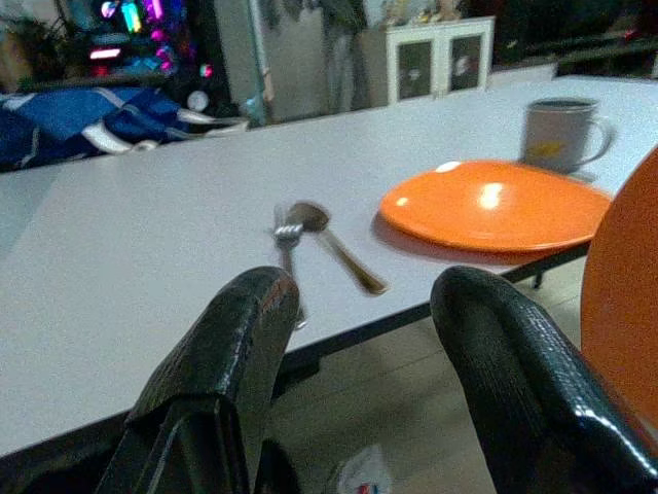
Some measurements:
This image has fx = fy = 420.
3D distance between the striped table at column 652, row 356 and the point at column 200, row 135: not found
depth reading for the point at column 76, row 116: 83.5 cm
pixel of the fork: column 287, row 253
